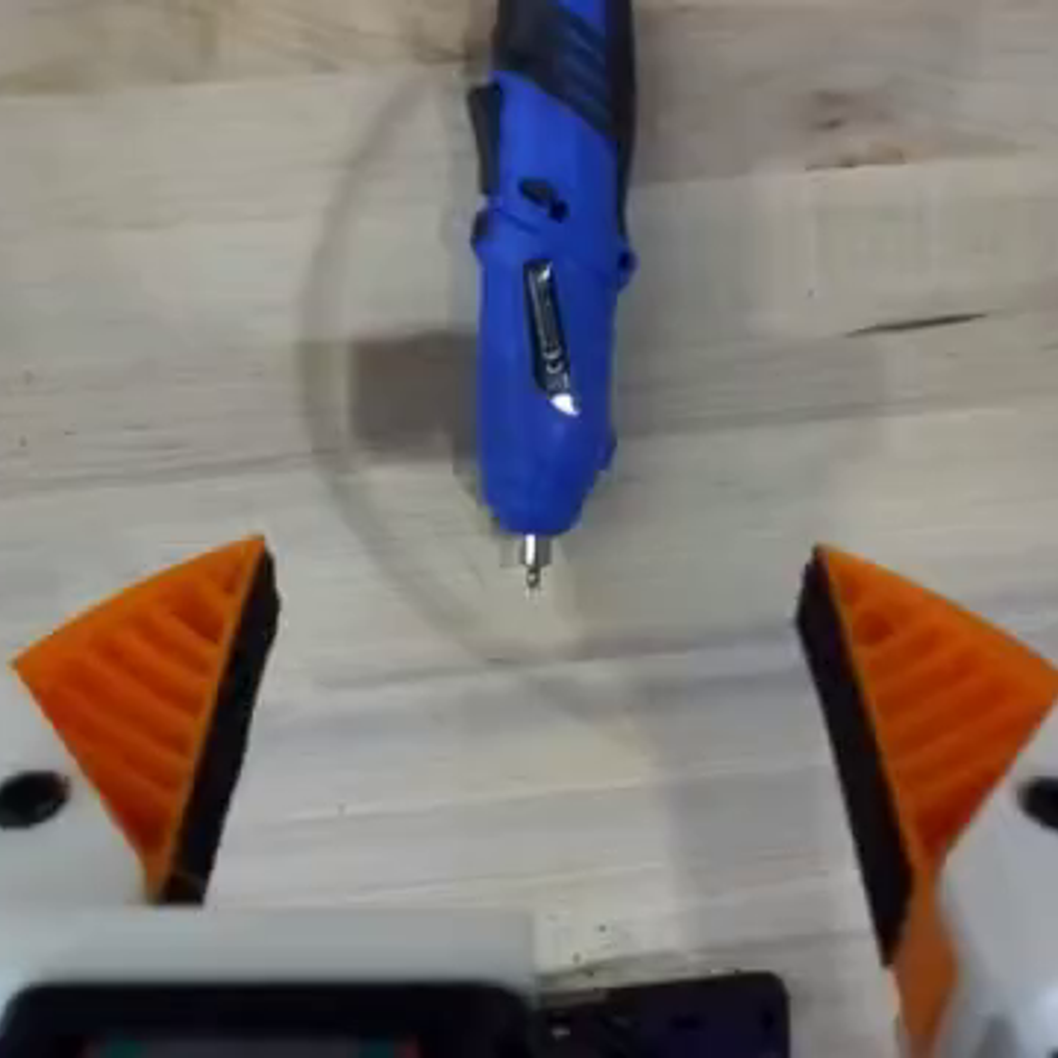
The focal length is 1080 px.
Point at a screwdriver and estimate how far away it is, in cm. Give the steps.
Location: (553, 101)
Endpoints: (480, 295), (618, 295)
Apparent size = 618 − 480 = 138 px
Real size ≈ 4.6 cm
Depth = focal length × real size ÷ apparent size = 1080 × 4.6 ÷ 138 = 36.0 cm
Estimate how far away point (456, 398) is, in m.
0.40
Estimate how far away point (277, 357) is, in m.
0.39
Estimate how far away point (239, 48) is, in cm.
36.2
